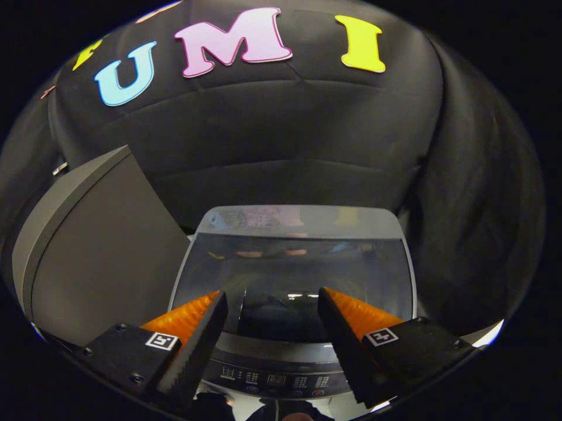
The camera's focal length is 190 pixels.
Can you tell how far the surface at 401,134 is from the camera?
roughly 0.409 metres
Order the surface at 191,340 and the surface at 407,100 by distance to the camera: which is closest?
the surface at 191,340
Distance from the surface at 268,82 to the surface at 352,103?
roughly 0.206 metres
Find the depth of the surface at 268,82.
roughly 0.324 metres
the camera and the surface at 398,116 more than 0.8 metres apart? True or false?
false
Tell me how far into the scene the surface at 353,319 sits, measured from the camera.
roughly 0.090 metres
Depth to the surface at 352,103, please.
roughly 0.359 metres
